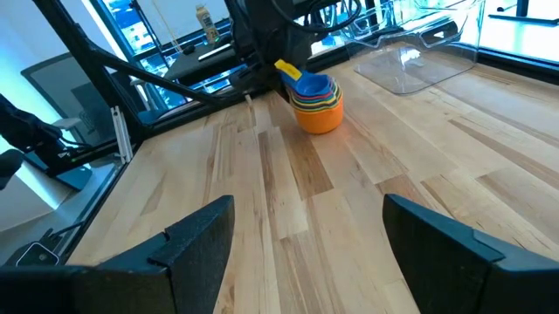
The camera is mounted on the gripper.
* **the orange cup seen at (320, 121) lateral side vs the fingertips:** right
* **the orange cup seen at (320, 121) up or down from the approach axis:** down
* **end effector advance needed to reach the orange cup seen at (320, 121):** 34 centimetres
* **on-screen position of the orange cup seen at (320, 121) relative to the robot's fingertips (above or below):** above
